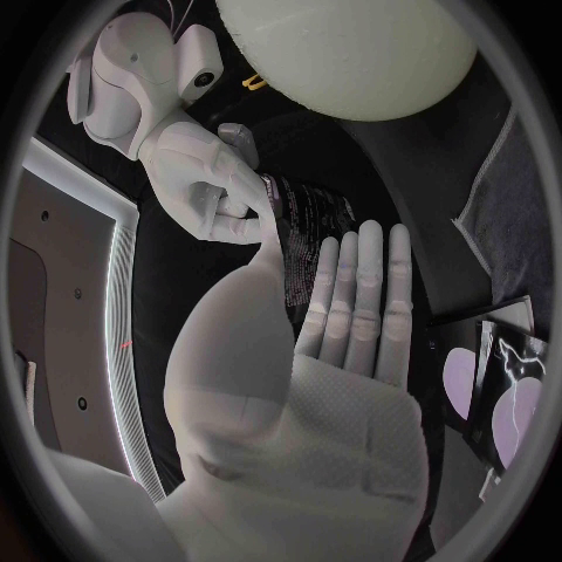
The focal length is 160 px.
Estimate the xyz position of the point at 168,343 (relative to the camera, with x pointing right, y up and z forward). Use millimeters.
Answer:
(-636, -281, 729)

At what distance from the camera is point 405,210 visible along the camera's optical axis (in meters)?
0.178

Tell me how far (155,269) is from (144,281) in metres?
0.162

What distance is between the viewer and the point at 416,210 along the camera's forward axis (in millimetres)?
156

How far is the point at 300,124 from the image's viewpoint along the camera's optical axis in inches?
24.55

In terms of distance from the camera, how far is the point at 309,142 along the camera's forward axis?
0.597 meters

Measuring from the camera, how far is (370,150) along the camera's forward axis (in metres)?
0.214

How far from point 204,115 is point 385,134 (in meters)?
1.139

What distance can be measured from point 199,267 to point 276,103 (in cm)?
83.2

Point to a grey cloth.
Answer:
[520,198]

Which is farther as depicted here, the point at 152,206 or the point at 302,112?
the point at 152,206

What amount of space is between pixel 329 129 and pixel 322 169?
19.9 cm

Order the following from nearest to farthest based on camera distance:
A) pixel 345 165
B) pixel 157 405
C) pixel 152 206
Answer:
pixel 345 165 < pixel 157 405 < pixel 152 206

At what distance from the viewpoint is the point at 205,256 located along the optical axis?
0.696 m

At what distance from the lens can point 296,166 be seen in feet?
1.971

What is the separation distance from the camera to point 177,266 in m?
0.763

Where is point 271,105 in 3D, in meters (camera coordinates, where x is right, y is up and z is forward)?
(-0.062, 0.793, 0.695)

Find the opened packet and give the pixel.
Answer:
(504, 386)

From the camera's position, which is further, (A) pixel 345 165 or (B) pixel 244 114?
(B) pixel 244 114
